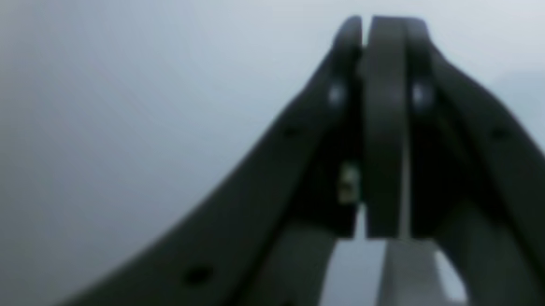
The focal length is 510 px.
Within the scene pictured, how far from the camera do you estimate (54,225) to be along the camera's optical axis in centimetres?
26.3

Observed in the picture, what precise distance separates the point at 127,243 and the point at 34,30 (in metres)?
0.108

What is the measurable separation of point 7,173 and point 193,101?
0.363 feet

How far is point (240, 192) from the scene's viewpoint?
0.244 feet

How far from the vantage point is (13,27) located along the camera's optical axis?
26.9 cm

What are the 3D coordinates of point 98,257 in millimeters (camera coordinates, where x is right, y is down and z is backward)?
(-72, 44, -252)

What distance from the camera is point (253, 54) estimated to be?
204mm

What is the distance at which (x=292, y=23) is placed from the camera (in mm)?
194

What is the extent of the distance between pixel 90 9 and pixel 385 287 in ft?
0.569

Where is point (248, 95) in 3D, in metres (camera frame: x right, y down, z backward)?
(-0.008, -0.023, -0.207)

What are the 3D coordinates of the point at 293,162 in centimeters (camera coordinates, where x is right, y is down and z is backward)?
(0.3, 0.1, -7.8)

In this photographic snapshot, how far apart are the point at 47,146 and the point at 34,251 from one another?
49 mm

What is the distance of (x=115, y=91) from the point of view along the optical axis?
24.0 centimetres

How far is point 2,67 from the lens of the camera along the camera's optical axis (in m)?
0.274

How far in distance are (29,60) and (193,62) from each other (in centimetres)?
9.2

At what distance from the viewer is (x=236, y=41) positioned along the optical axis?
0.681 feet

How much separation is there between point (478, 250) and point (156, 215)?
7.05 inches

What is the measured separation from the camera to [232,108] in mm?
212
